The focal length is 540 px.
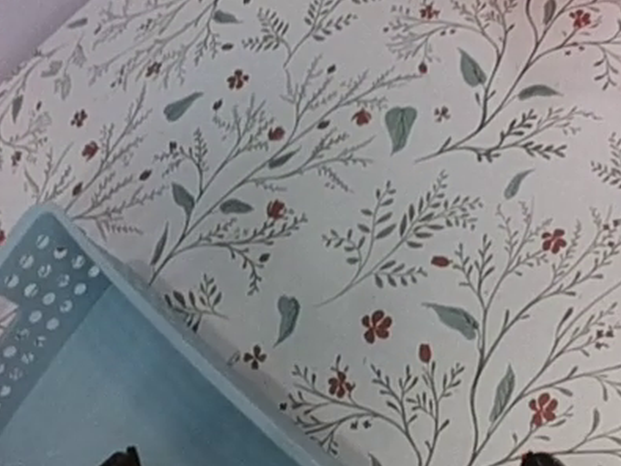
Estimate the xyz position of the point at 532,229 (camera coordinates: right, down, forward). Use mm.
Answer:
(118, -2, 270)

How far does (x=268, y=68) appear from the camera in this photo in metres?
0.363

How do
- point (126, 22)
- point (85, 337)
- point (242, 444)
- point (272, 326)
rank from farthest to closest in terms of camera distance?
1. point (126, 22)
2. point (85, 337)
3. point (272, 326)
4. point (242, 444)

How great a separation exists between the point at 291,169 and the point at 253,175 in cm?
2.5

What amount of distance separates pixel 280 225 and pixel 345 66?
118 mm

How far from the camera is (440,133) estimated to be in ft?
1.006

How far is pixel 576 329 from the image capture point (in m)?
0.244

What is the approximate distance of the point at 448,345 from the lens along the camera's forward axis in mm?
261

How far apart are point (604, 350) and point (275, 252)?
18.7 centimetres

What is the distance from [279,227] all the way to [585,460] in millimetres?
210

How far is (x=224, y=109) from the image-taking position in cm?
36.0

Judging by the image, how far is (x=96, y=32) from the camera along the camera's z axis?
1.454 ft

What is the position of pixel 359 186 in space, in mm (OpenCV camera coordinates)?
(28, -27, 308)

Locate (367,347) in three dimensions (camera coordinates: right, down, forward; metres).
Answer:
(0.029, 0.059, 0.273)

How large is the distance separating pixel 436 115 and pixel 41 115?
331 mm

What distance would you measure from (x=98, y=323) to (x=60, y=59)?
0.884 feet

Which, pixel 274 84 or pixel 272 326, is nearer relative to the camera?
pixel 272 326

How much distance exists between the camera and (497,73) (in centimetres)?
31.1

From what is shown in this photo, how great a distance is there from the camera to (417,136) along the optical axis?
310 mm

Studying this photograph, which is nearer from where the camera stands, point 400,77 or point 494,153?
point 494,153

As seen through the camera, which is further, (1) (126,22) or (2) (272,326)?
(1) (126,22)

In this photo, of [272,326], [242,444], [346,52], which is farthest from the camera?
[346,52]

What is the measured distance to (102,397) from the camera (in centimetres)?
30.1
